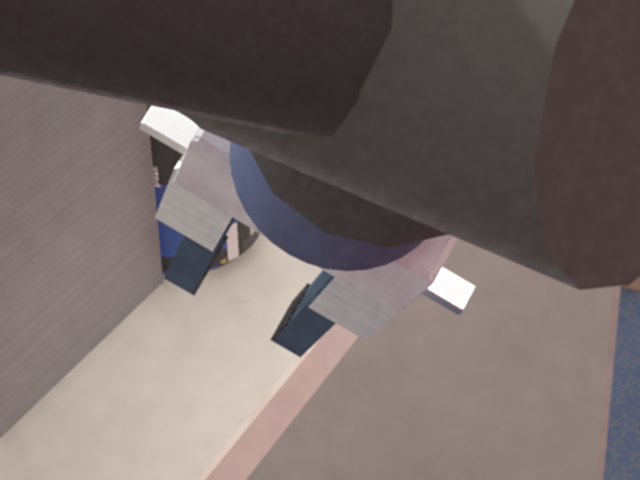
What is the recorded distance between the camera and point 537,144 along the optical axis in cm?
27.7

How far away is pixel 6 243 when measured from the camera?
0.652 meters

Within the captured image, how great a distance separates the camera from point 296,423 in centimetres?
143.1

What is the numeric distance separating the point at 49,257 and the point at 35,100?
7.1 cm

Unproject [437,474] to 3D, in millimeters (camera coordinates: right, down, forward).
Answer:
(98, 196, 1386)

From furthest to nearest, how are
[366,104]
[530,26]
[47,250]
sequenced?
[47,250] > [366,104] > [530,26]

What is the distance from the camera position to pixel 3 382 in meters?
0.673

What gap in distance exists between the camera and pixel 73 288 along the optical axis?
70.5cm

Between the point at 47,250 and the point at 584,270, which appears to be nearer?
the point at 584,270

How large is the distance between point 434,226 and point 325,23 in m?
0.057

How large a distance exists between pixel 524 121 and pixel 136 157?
46.3 cm

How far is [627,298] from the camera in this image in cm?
224.2

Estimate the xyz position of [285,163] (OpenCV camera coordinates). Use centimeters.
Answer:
(-0.7, -1.6, 34.8)

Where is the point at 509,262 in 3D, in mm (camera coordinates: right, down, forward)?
(142, 17, 1241)

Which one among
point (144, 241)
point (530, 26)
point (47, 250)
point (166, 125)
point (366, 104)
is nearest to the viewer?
point (530, 26)

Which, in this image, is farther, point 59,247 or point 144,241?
point 144,241

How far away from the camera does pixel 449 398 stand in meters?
1.337

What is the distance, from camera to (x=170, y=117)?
1.581 feet

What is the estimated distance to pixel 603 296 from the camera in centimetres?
121.8

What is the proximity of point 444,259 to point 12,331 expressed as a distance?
0.277 meters

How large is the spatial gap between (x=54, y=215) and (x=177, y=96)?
0.391 metres

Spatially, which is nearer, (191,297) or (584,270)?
(584,270)

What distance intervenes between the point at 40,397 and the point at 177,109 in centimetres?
41.2
